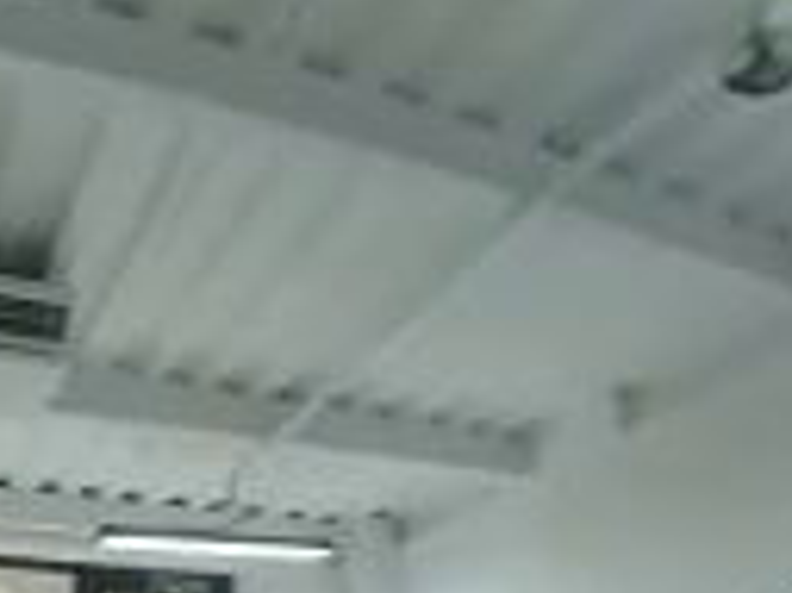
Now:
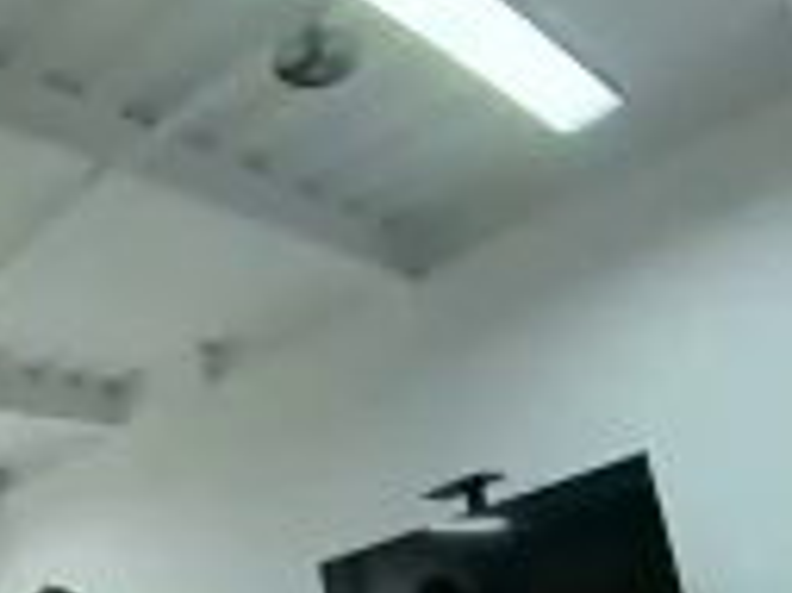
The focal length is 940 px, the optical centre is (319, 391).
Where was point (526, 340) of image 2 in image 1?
out of view
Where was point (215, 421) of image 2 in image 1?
[626, 469]
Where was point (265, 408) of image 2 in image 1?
[682, 454]
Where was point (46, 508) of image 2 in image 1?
[449, 558]
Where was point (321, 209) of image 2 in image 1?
[747, 236]
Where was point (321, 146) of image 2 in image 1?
[753, 165]
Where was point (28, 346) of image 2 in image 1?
[440, 392]
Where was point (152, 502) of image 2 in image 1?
[561, 553]
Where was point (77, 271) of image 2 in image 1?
[495, 313]
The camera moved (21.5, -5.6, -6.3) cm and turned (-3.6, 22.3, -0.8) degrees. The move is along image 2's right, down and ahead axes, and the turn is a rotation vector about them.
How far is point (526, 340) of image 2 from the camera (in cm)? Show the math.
Same point in image 1: out of view, so can't triangulate
Depth ≈ 339.6 cm
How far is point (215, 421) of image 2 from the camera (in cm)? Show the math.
Same point in image 1: (626, 469)
Lens distortion: too large to triangulate
Depth ≈ 423.0 cm
